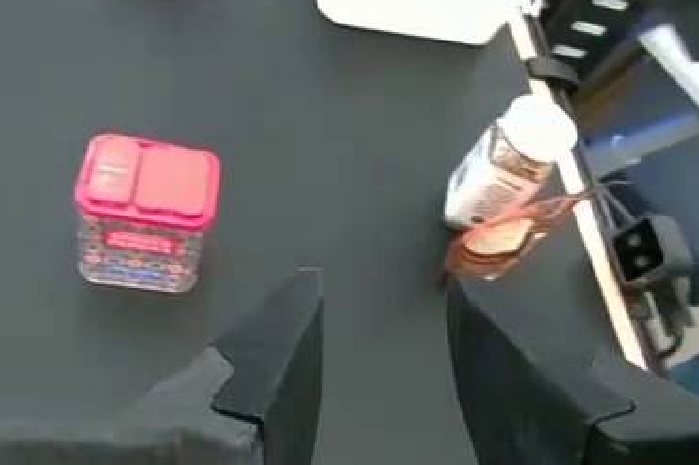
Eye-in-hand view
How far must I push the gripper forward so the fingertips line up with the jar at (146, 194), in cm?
18.6
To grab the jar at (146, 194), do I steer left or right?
left
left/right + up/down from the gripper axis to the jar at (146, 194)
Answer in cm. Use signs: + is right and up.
(-10.1, -4.4)
